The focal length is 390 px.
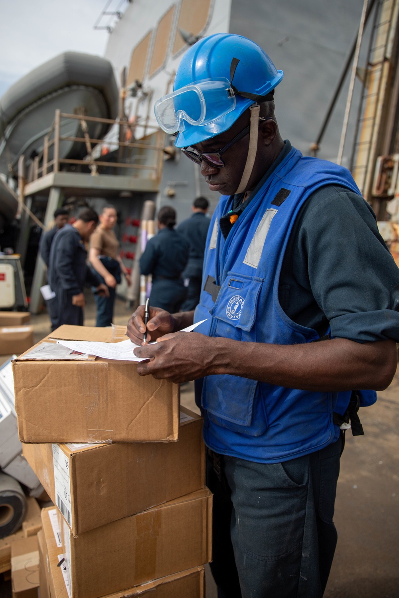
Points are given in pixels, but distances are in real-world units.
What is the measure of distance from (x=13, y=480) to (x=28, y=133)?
35.7 feet

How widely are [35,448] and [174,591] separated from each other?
26.5 inches

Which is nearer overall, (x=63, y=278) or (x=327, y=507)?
(x=327, y=507)

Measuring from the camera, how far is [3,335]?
331 centimetres

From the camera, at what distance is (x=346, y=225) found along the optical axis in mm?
944

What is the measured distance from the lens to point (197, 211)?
18.3 ft

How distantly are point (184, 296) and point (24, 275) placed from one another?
7238mm

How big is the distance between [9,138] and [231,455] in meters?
12.1

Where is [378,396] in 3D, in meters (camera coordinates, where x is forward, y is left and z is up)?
(4.21, -1.92, -1.05)

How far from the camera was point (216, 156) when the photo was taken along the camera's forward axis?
113 cm

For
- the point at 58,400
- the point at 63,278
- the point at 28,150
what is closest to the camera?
the point at 58,400

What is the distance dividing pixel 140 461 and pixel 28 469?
1.20m

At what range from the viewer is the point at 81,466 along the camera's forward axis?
3.52 ft

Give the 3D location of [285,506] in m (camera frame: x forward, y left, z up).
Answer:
(1.11, -0.24, -0.58)

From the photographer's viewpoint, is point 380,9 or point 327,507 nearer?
point 327,507

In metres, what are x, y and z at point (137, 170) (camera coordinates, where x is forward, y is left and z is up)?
(9.87, 1.57, 3.22)

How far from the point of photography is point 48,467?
126cm

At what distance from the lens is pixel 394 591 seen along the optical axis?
2035mm

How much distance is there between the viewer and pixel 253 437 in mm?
1139

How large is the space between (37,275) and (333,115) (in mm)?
7694

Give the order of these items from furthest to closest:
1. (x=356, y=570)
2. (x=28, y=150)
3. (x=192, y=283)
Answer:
1. (x=28, y=150)
2. (x=192, y=283)
3. (x=356, y=570)

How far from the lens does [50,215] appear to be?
8078mm

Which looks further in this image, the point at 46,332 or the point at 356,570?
the point at 46,332
